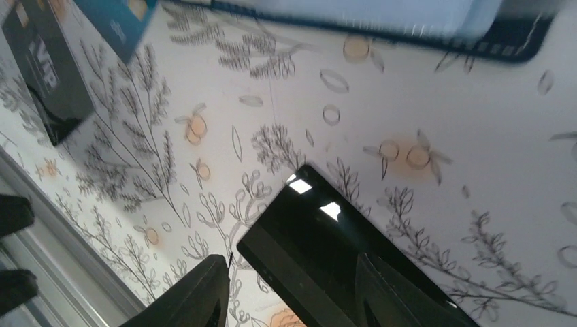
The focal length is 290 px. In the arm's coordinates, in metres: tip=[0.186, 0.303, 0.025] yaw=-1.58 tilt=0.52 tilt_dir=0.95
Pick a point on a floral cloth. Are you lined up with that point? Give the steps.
Floral cloth: at (476, 157)
Going straight down, the gripper lands at: (317, 247)
Error right in the image ≈ 0.050 m
Error up in the image ≈ 0.036 m
Image right, in the arm's axes = (cos(yaw), sin(yaw)) = (cos(-1.58), sin(-1.58)) = (-0.009, -1.000)
Image up, in the arm's axes = (-sin(yaw), cos(yaw)) = (1.000, -0.009)
Move = error right × image right + error up × image up = 0.050 × (-0.009, -1.000) + 0.036 × (1.000, -0.009) = (0.036, -0.050) m
Target = tip + move = (0.186, 0.303) + (0.036, -0.050) = (0.222, 0.253) m
Length of the move = √(0.036² + (-0.050)²) = 0.062 m
Lined up (within 0.02 m)? 0.062 ≥ 0.02, so no
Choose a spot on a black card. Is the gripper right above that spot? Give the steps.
Black card: at (339, 261)
Going straight down, the gripper lands at: (317, 247)
Error right in the image ≈ 0.008 m
Error up in the image ≈ -0.004 m
Image right, in the arm's axes = (cos(yaw), sin(yaw)) = (cos(-1.58), sin(-1.58)) = (-0.009, -1.000)
Image up, in the arm's axes = (-sin(yaw), cos(yaw)) = (1.000, -0.009)
Move = error right × image right + error up × image up = 0.008 × (-0.009, -1.000) + (-0.004) × (1.000, -0.009) = (-0.004, -0.008) m
Target = tip + move = (0.186, 0.303) + (-0.004, -0.008) = (0.182, 0.295) m
Length of the move = √((-0.004)² + (-0.008)²) = 0.009 m
Lined up (within 0.02 m)? 0.009 < 0.02, so yes
